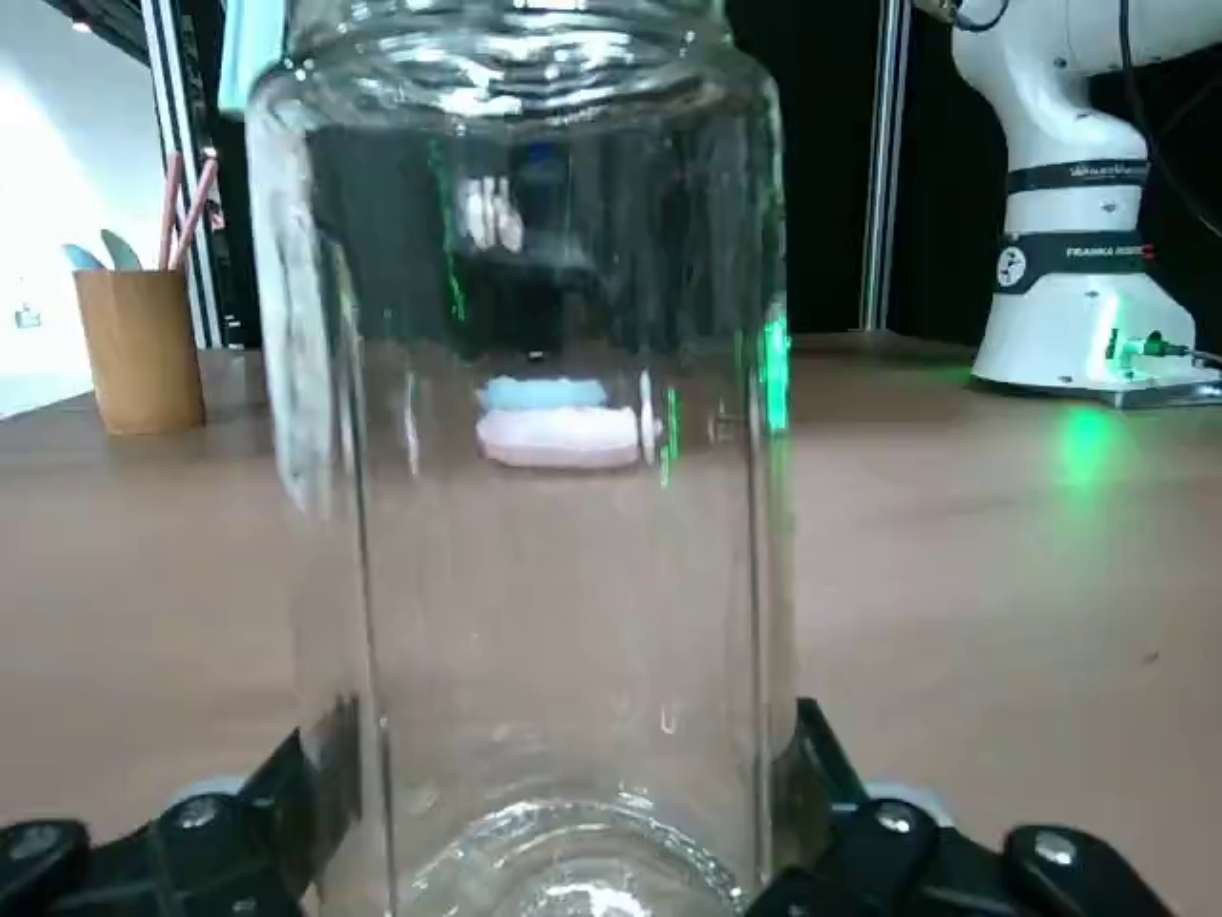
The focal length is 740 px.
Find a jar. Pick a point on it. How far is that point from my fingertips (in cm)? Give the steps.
Where the fingertips would meet: pixel (575, 709), depth ≈ 15.6 cm
Jar: pixel (520, 224), depth ≈ 10.1 cm
Forward = object depth − fingertip depth = 10.1 − 15.6 = -5.5 cm
Right of the fingertips ≈ -0.5 cm
Down from the fingertips ≈ -8.4 cm
Distance = √(forward² + right² + down²) = √((-5.5)² + (-0.5)² + (-8.4)²) = 10.1 cm
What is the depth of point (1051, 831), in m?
0.092
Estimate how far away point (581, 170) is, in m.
0.100
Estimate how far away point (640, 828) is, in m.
0.123
